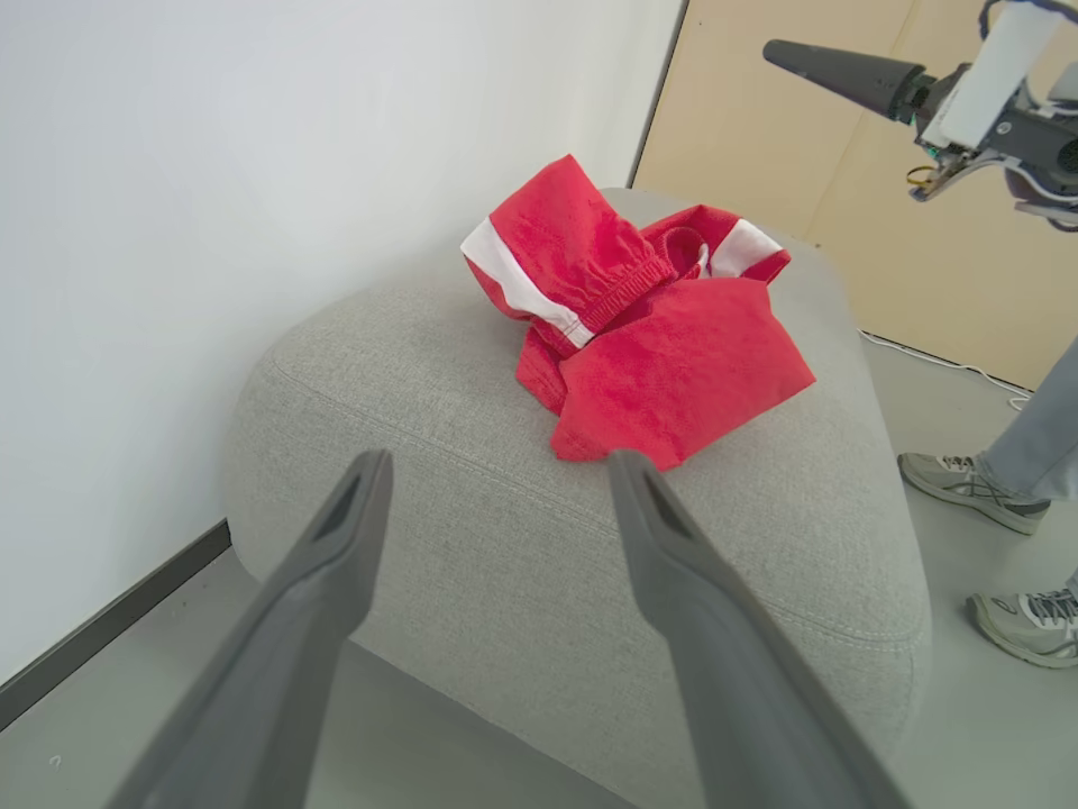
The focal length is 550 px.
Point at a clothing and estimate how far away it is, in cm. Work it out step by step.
Position in the image: (659, 361)
Opposite edges: (518, 363), (768, 236)
Span in pixels = √((768 − 518)² + (363 − 236)²) = 280 px
Actual span ≈ 18.9 cm
Depth = focal length × actual span ÷ span in pixels = 550 × 18.9 ÷ 280 = 37.1 cm
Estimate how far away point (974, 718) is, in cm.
65.7
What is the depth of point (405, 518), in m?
0.38
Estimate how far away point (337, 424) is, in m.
0.39
